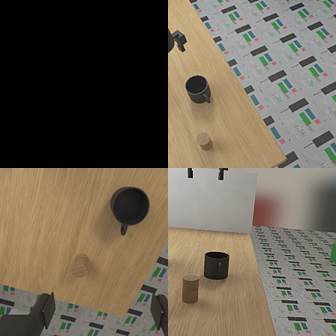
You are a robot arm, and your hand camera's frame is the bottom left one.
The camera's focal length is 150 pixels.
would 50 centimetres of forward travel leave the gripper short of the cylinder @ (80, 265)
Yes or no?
No
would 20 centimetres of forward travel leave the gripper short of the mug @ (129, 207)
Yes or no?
Yes
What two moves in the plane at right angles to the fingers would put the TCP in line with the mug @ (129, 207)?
7.4 centimetres to the right, then 4.7 centimetres up
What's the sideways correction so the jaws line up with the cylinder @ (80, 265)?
6.8 centimetres to the left
